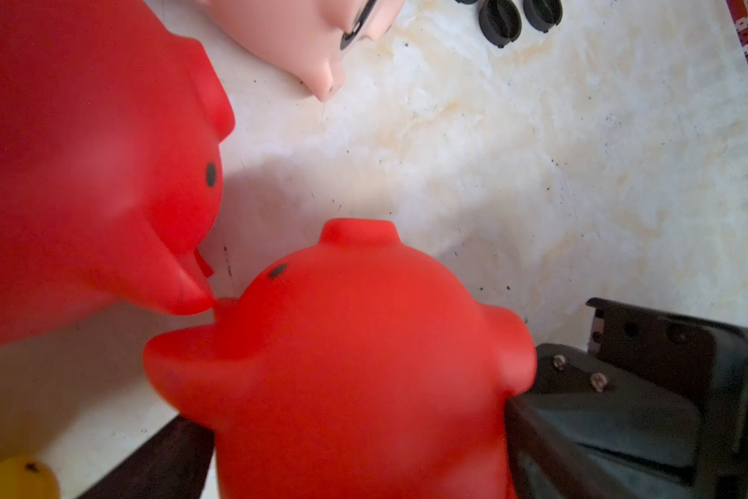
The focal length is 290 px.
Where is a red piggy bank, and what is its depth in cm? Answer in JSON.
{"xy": [350, 378], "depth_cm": 7.3}
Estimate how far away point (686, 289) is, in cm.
27.8
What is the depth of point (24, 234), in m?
0.058
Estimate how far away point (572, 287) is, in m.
0.229
